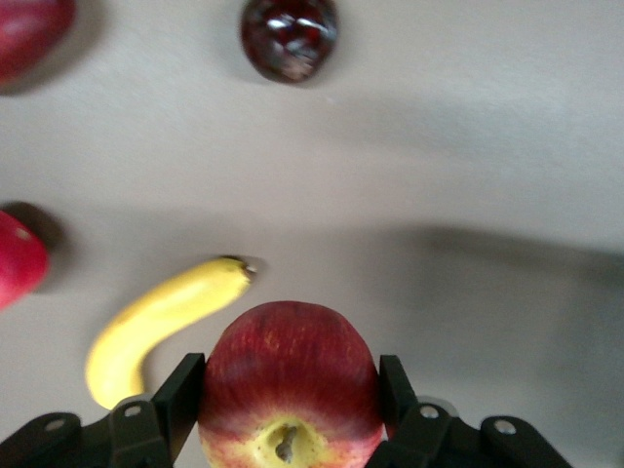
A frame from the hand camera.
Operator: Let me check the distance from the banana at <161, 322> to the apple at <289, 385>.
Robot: approx 201 millimetres
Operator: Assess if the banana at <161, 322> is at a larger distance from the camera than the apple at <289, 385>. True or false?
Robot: true
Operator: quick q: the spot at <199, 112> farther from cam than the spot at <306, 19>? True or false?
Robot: true
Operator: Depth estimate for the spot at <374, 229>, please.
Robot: Its depth is about 312 millimetres.
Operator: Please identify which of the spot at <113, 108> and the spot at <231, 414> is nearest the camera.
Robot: The spot at <231, 414> is the nearer one.
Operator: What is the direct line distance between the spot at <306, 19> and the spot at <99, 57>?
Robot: Roughly 150 millimetres.
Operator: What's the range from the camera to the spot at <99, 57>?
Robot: 257 millimetres, roughly.
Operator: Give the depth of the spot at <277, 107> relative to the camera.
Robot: I'd say 275 millimetres.
